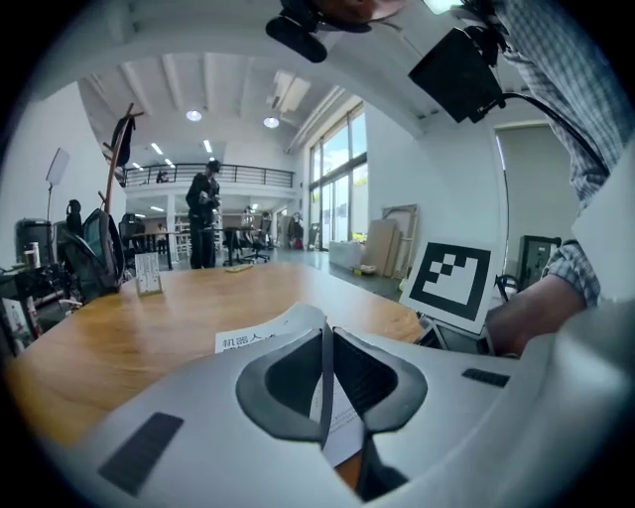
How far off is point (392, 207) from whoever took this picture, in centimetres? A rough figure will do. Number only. 249
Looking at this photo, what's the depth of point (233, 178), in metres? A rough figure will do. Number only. 4.62
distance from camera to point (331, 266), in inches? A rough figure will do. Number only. 121
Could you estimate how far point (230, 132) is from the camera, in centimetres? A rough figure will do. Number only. 388
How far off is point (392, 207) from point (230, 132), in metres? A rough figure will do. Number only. 5.78
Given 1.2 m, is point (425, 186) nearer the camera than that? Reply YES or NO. NO
